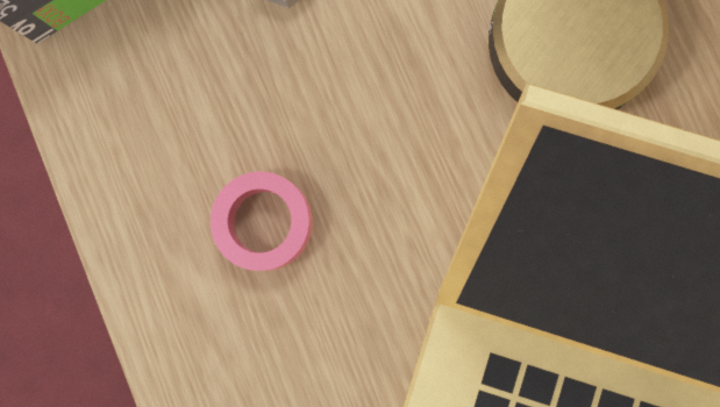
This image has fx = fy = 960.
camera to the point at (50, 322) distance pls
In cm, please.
141.5 cm.
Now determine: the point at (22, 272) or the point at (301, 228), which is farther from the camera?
The point at (22, 272).
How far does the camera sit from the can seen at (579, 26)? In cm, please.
46.0 cm.
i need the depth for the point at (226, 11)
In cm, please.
50.5 cm.
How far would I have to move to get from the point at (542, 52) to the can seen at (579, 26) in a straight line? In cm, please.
2.2 cm.
